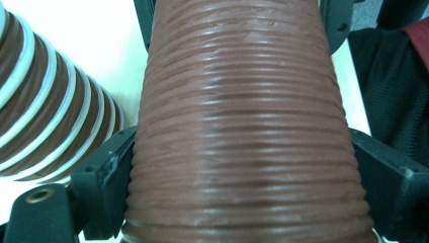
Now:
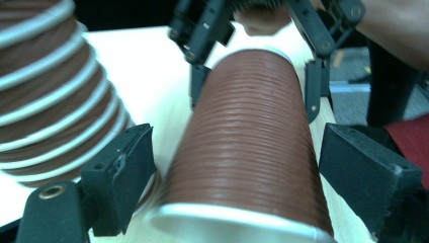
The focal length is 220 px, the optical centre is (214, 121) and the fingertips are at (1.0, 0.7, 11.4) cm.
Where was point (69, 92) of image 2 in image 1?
out of view
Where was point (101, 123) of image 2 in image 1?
out of view
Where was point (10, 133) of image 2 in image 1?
out of view
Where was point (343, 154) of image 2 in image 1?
[387, 115]
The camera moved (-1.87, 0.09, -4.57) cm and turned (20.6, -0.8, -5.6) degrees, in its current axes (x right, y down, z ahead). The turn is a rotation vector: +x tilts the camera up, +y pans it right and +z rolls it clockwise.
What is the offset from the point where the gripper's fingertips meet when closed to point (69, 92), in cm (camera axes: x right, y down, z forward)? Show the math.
Same point in image 1: out of view, so can't triangulate
Depth ≈ 11.5 cm
Right of the camera = (x - centre x) × depth / focal length = (69 - 214) × 11.5 / 220 = -7.6 cm
Down from the camera = (y - centre y) × depth / focal length = (92 - 121) × 11.5 / 220 = -1.5 cm
From the fingertips = (right, down, depth) - fingertips = (-7.6, -1.5, 11.5) - (1.0, 0.7, 11.4) = (-8.6, -2.2, 0.1) cm
Between the fingers? no
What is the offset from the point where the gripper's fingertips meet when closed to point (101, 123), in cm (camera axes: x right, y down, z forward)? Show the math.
Same point in image 1: out of view, so can't triangulate
Depth ≈ 13.9 cm
Right of the camera = (x - centre x) × depth / focal length = (101 - 214) × 13.9 / 220 = -7.1 cm
Down from the camera = (y - centre y) × depth / focal length = (123 - 121) × 13.9 / 220 = 0.1 cm
From the fingertips = (right, down, depth) - fingertips = (-7.1, 0.1, 13.9) - (1.0, 0.7, 11.4) = (-8.1, -0.6, 2.5) cm
Between the fingers? no
